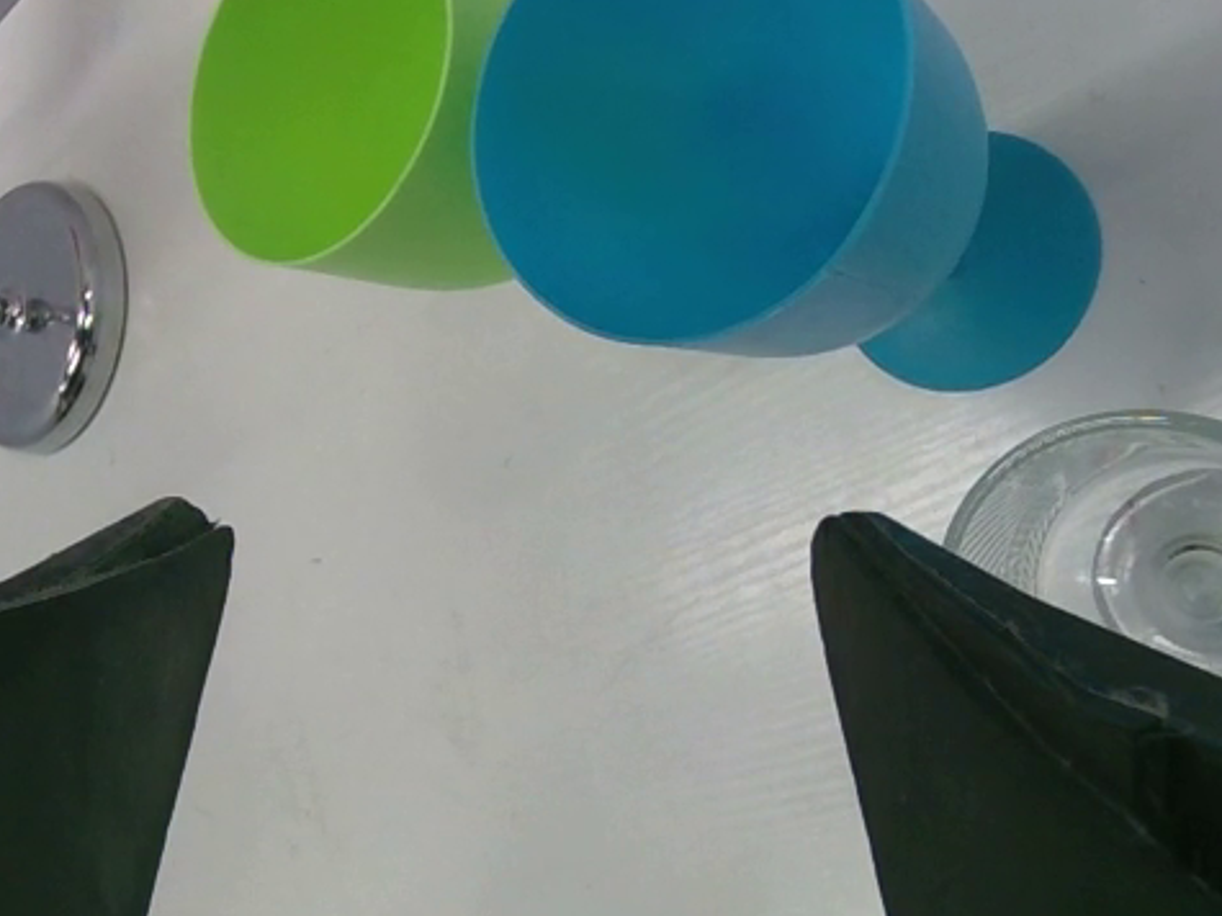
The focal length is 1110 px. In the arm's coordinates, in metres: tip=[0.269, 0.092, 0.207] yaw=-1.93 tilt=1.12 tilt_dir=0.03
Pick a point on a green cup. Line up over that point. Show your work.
Green cup: pixel (364, 3)
Going straight down, the gripper lands at: (965, 534)
Gap right in the image ≈ -0.094 m
Gap up in the image ≈ 0.126 m
Image right, in the arm's axes = (cos(yaw), sin(yaw)) = (cos(-1.93), sin(-1.93)) = (-0.352, -0.936)
Image up, in the arm's axes = (-sin(yaw), cos(yaw)) = (0.936, -0.352)
Move = gap right × image right + gap up × image up = -0.094 × (-0.352, -0.936) + 0.126 × (0.936, -0.352) = (0.151, 0.044) m
Goal = tip + move = (0.269, 0.092) + (0.151, 0.044) = (0.420, 0.136) m
Length of the move = √(0.151² + 0.044²) = 0.157 m
Lined up before moving (within 0.02 m)? 0.157 ≥ 0.02, so no
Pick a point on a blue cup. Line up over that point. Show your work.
Blue cup: pixel (749, 183)
Going straight down, the gripper lands at: (965, 534)
Gap right in the image ≈ -0.020 m
Gap up in the image ≈ 0.081 m
Image right, in the arm's axes = (cos(yaw), sin(yaw)) = (cos(-1.93), sin(-1.93)) = (-0.352, -0.936)
Image up, in the arm's axes = (-sin(yaw), cos(yaw)) = (0.936, -0.352)
Move = gap right × image right + gap up × image up = -0.020 × (-0.352, -0.936) + 0.081 × (0.936, -0.352) = (0.083, -0.010) m
Goal = tip + move = (0.269, 0.092) + (0.083, -0.010) = (0.352, 0.082) m
Length of the move = √(0.083² + (-0.010)²) = 0.084 m
Lined up before moving (within 0.02 m)? 0.084 ≥ 0.02, so no
